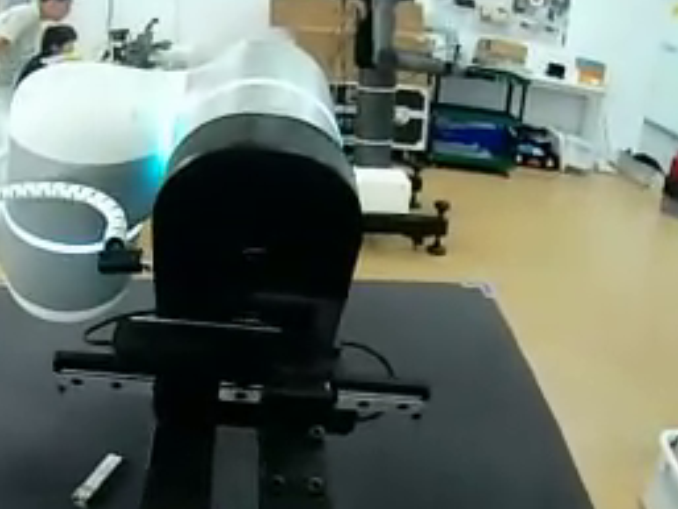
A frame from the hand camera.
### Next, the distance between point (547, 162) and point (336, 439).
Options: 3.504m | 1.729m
3.504m

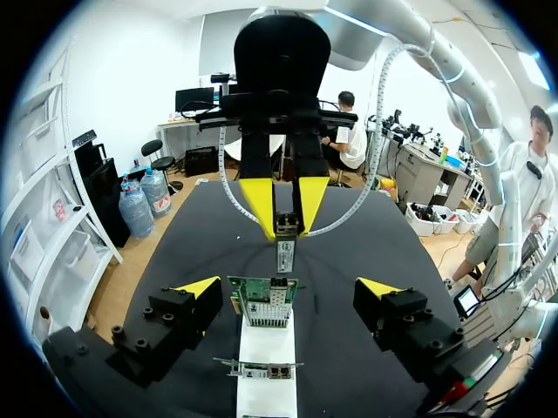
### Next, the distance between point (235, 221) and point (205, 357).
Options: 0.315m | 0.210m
0.315m

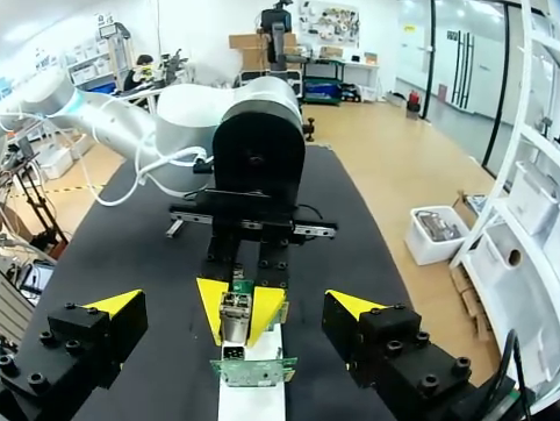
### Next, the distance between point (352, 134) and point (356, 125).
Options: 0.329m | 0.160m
0.329m

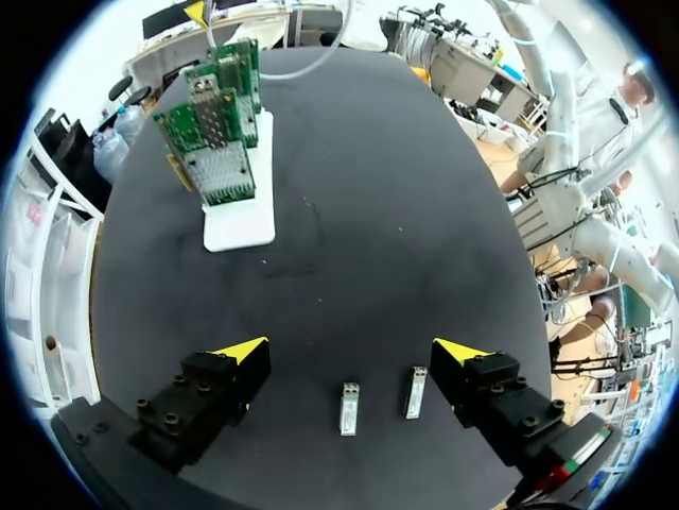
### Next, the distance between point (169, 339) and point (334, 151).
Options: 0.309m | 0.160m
0.309m

